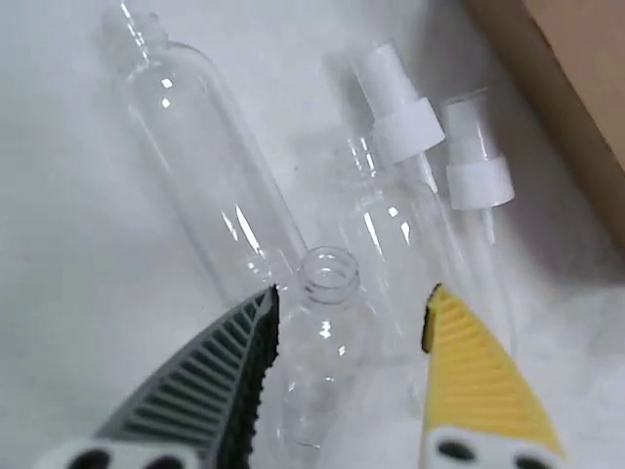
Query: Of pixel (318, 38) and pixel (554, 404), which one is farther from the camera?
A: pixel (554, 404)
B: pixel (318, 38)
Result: A
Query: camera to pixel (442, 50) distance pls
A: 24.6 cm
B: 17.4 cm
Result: B
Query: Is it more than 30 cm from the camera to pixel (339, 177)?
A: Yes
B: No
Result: B
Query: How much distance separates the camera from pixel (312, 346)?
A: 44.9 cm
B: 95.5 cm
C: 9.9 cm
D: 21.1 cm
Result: D
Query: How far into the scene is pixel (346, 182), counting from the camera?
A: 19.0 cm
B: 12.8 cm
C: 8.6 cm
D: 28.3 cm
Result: A
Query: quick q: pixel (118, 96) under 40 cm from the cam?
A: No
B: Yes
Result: B
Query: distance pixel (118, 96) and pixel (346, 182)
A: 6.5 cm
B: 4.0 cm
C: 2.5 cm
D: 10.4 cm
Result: D
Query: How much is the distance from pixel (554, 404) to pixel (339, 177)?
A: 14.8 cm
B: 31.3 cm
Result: A
